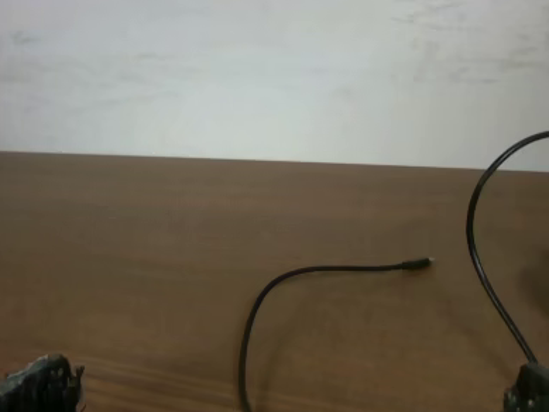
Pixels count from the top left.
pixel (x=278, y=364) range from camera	32.1 centimetres
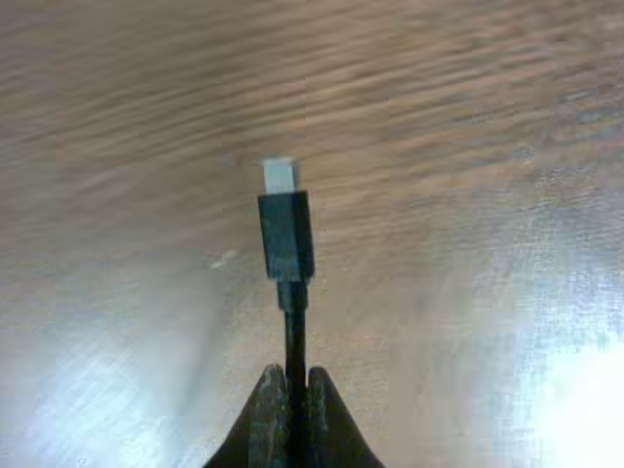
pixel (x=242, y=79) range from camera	11.5 centimetres
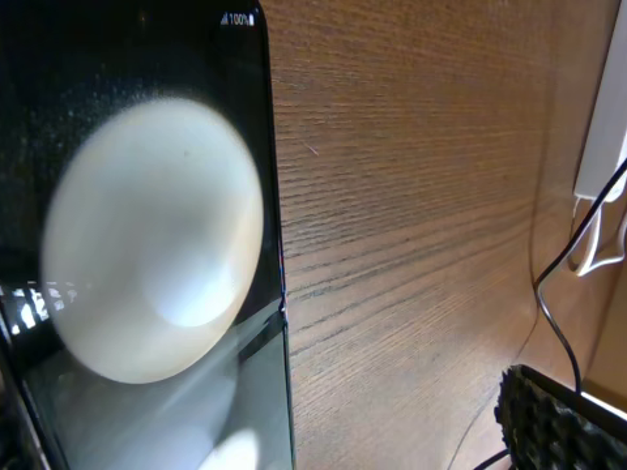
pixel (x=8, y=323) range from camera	7.5 centimetres
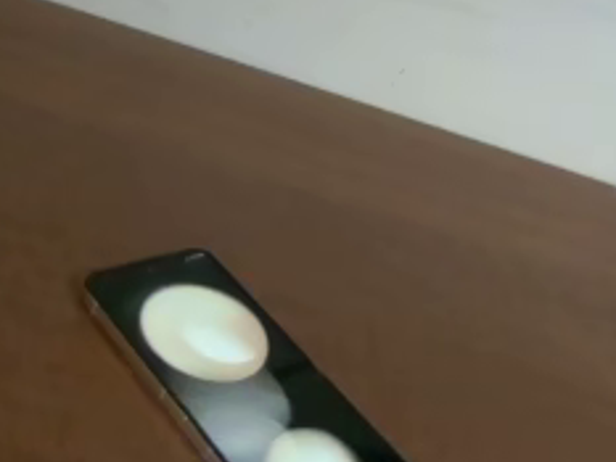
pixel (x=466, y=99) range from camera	63.4 centimetres
